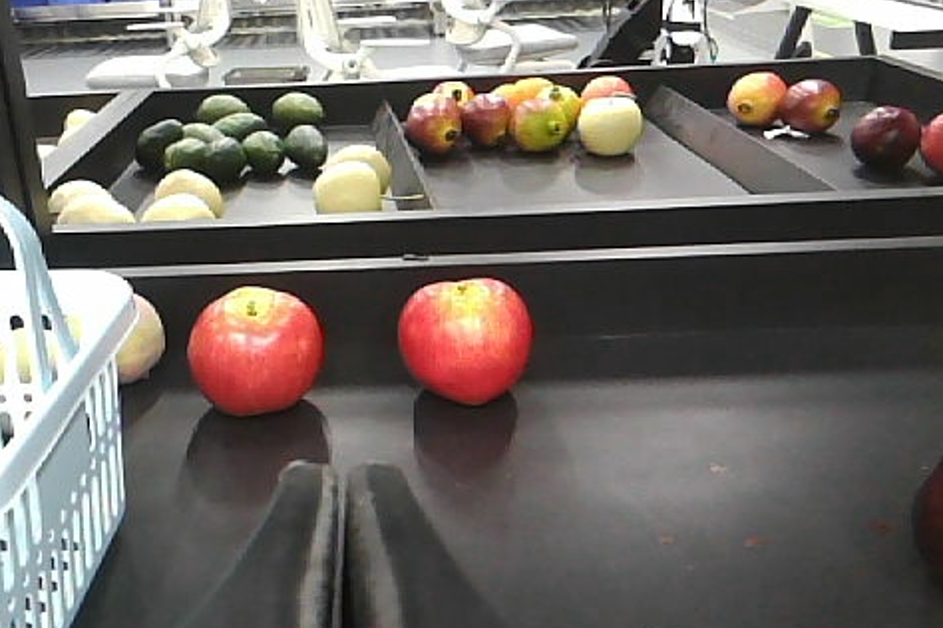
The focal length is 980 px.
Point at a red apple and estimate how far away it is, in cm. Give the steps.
Pixel: (253, 352)
Endpoints: (188, 350), (323, 350)
Span in the image = 323 - 188 = 135 px
Actual span ≈ 9.7 cm
Distance from the camera = focal length · actual span / span in the image = 980 · 9.7 / 135 = 70.4 cm
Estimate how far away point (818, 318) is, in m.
0.802
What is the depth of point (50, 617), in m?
0.473
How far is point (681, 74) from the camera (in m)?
1.501
